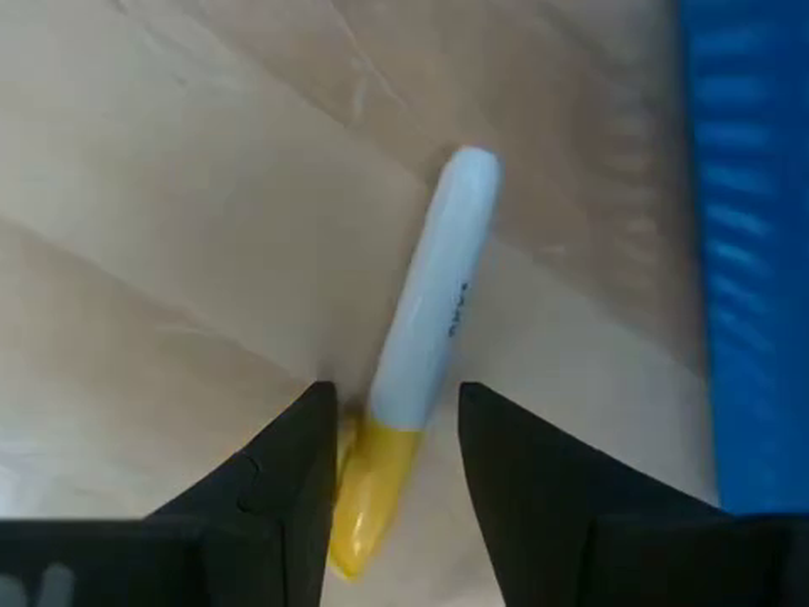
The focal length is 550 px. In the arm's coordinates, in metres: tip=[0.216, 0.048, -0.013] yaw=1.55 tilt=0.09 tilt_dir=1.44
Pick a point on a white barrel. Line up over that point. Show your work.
White barrel: at (408, 373)
Where the gripper would land: (398, 400)
Offset right in the picture ~ 0.001 m
Offset up in the picture ~ 0.007 m
Picture right, in the arm's axes = (cos(yaw), sin(yaw)) = (cos(1.55), sin(1.55)) = (0.021, 1.000)
Picture up, in the arm's axes = (-sin(yaw), cos(yaw)) = (-1.000, 0.021)
Move = offset right * picture right + offset up * picture up = 0.001 * (0.021, 1.000) + 0.007 * (-1.000, 0.021) = (-0.007, 0.001) m
New position = tip + move = (0.216, 0.048) + (-0.007, 0.001) = (0.209, 0.049) m
Distance to move = sqrt((-0.007)**2 + 0.001**2) = 0.007 m
Lined up already (within 0.02 m)? 0.007 < 0.02, so yes
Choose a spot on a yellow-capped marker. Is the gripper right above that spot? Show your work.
Yellow-capped marker: at (380, 449)
Where the gripper would land: (398, 400)
Offset right in the picture ~ -0.004 m
Offset up in the picture ~ -0.009 m
Picture right, in the arm's axes = (cos(yaw), sin(yaw)) = (cos(1.55), sin(1.55)) = (0.021, 1.000)
Picture up, in the arm's axes = (-sin(yaw), cos(yaw)) = (-1.000, 0.021)
Move = offset right * picture right + offset up * picture up = -0.004 * (0.021, 1.000) + (-0.009) * (-1.000, 0.021) = (0.009, -0.004) m
New position = tip + move = (0.216, 0.048) + (0.009, -0.004) = (0.225, 0.044) m
Distance to move = sqrt(0.009**2 + (-0.004)**2) = 0.010 m
Lined up (within 0.02 m)? 0.010 < 0.02, so yes
